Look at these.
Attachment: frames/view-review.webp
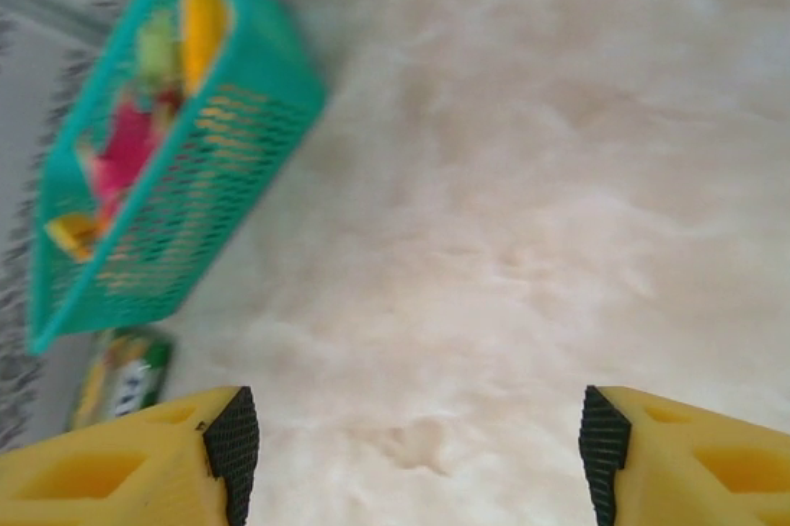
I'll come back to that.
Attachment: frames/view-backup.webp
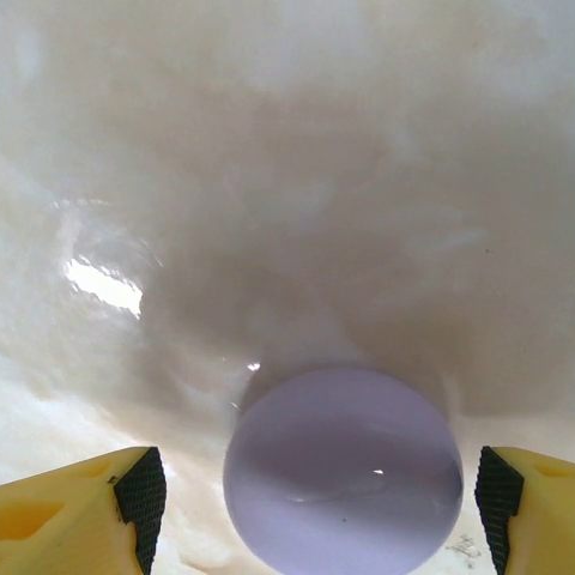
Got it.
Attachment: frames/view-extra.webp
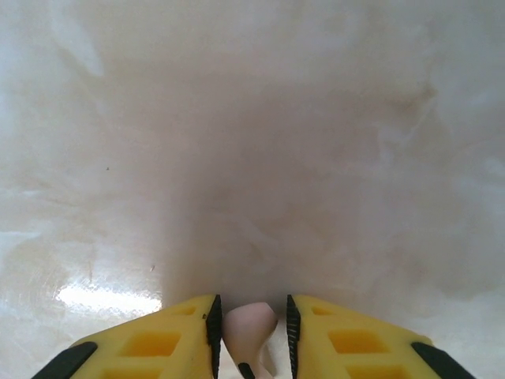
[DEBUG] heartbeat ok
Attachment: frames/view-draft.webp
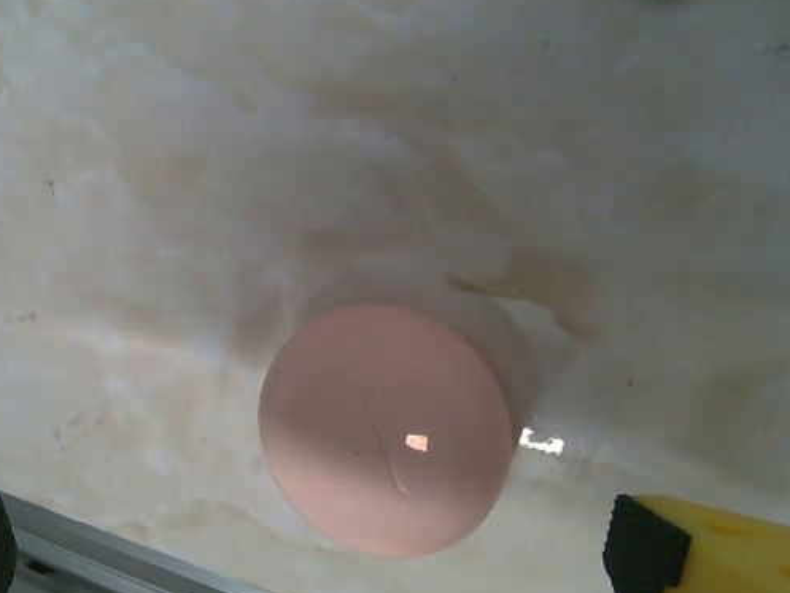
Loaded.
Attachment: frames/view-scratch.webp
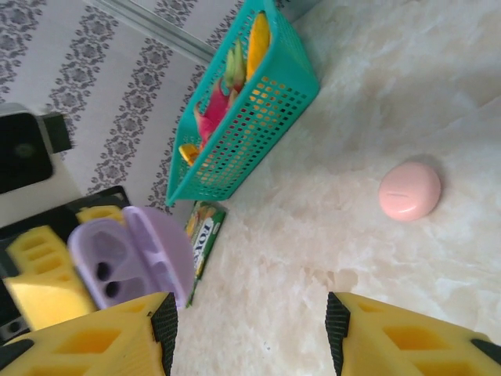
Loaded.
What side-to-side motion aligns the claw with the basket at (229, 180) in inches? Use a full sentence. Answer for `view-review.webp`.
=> The horizontal offset in the image from the tool tip to the basket at (229, 180) is 5.8 inches to the left.
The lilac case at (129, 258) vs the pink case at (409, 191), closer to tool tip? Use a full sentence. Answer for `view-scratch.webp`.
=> Weighing the lilac case at (129, 258) against the pink case at (409, 191), the one closer to the hand is the lilac case.
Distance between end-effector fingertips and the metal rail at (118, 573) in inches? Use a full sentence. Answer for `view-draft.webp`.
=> Measured from the fingertips, the metal rail at (118, 573) is 4.4 inches away.
